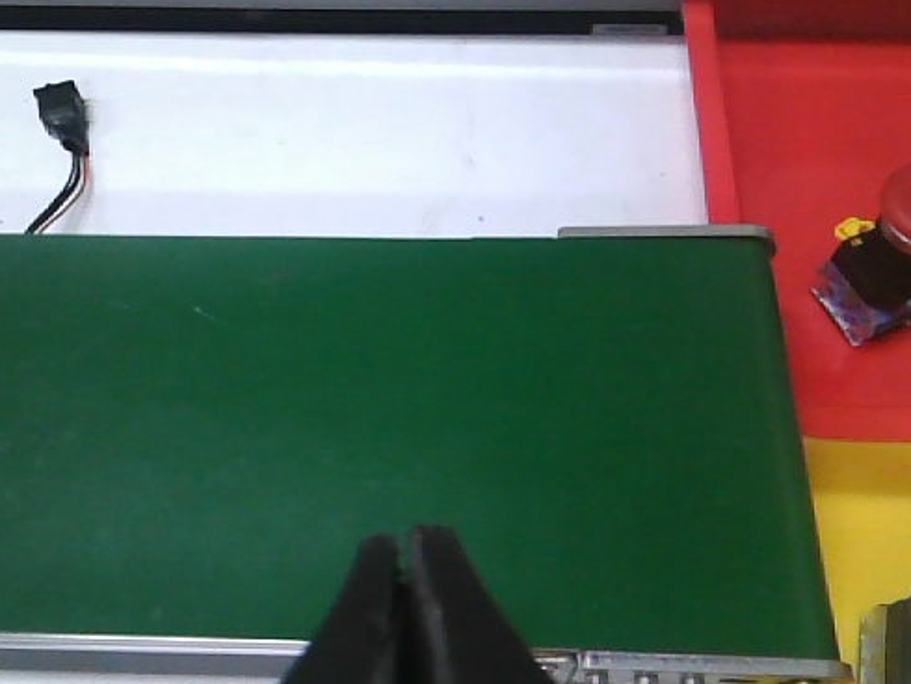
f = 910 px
Question: Do your fingertips sit right of the yellow tray @ (910, 513)? Return JSON.
Answer: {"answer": false}

Question: Should the gripper move to the right or to the left in order to line up with the red tray @ (835, 77)? Return JSON.
Answer: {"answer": "right"}

Question: Which way does the yellow tray @ (910, 513) have to go in the picture to reach the red tray @ (835, 77)? Up or down? Return JSON.
Answer: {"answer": "up"}

